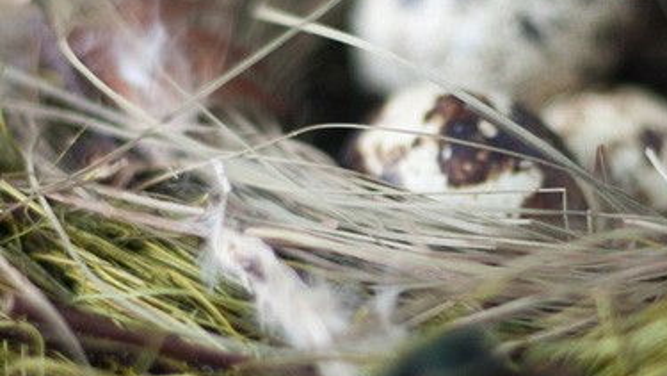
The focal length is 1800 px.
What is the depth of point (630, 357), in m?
0.160
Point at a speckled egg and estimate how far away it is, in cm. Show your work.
Position in the image: (488, 9)
Opposite edges: (349, 9), (634, 13)
Span in pixels = sqrt((634 - 349)**2 + (13 - 9)**2) = 285 px
Physical span ~ 3.4 cm
Depth = focal length * physical span / span in pixels = 1800 * 3.4 / 285 = 21.5 cm
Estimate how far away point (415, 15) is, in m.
0.215
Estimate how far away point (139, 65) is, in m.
0.201
